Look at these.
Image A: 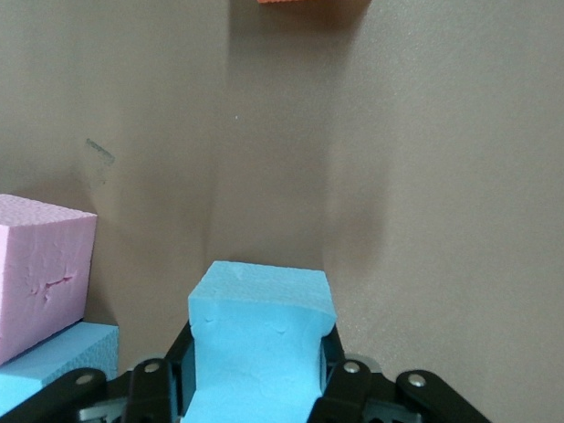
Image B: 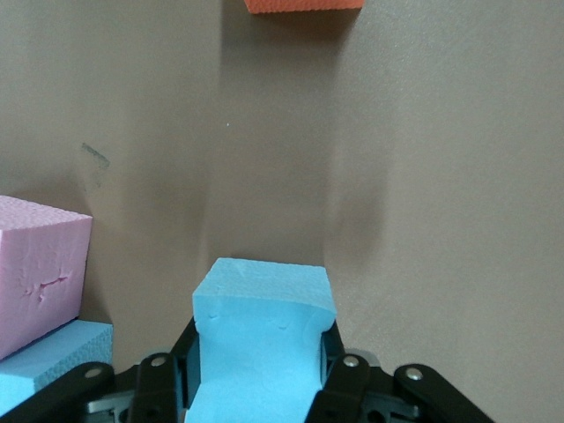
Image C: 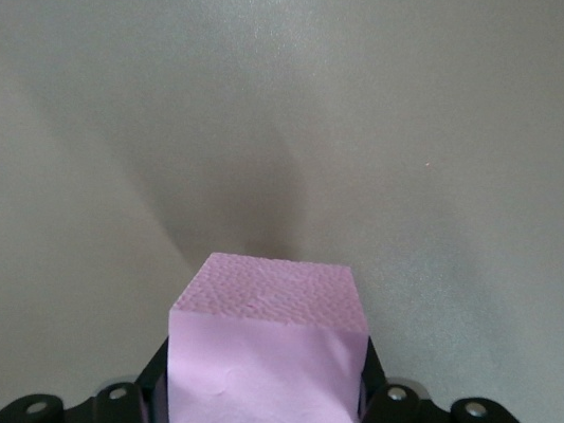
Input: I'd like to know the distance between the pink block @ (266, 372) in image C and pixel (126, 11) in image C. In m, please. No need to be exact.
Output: 0.19
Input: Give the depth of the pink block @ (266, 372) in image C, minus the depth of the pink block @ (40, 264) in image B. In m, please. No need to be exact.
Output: -0.04
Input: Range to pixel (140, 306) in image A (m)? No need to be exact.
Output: 0.20
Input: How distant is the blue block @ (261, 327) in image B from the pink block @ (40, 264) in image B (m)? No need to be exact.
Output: 0.12
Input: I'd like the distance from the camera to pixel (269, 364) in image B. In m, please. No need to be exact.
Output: 0.14
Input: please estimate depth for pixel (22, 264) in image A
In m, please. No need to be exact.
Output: 0.15
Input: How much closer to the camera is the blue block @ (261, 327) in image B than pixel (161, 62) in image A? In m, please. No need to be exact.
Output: 0.05
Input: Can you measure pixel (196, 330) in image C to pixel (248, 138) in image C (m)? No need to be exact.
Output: 0.13
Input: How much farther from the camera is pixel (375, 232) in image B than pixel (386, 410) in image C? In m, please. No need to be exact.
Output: 0.08
